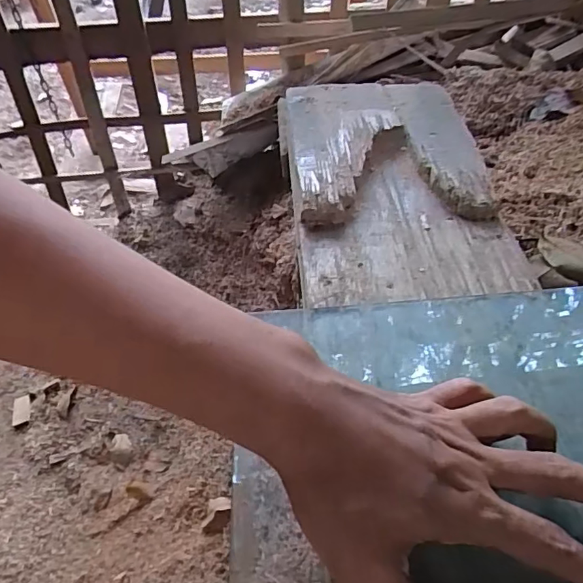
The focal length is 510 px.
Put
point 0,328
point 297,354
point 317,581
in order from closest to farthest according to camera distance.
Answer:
point 0,328
point 297,354
point 317,581

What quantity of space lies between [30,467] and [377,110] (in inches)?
39.51

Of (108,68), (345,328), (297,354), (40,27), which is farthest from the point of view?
(108,68)

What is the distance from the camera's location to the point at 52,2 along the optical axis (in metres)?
1.121

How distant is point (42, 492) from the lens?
1031 millimetres

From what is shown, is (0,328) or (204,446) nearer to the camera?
(0,328)

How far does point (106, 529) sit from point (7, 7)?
3.599ft

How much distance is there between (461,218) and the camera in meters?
0.437

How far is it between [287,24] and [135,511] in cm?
102.7

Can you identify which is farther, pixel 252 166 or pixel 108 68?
pixel 108 68

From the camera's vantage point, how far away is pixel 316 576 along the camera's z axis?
31.54 inches

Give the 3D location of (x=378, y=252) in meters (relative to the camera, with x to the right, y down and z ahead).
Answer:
(0.070, -0.032, 0.415)

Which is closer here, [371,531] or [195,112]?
[371,531]

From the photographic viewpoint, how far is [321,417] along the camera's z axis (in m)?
0.223

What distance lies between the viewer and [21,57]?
1167 mm

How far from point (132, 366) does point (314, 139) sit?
0.335m

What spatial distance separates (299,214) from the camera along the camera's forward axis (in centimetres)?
43.7

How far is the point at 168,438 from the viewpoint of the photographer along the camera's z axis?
1.046 metres

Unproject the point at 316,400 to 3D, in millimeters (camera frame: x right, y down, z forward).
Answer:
(11, 49, 227)

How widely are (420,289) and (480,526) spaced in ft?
0.628

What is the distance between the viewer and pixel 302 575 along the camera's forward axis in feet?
2.675

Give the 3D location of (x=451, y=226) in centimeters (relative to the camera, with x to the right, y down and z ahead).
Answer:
(13.6, -5.5, 43.4)

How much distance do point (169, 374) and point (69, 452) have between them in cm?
99.8
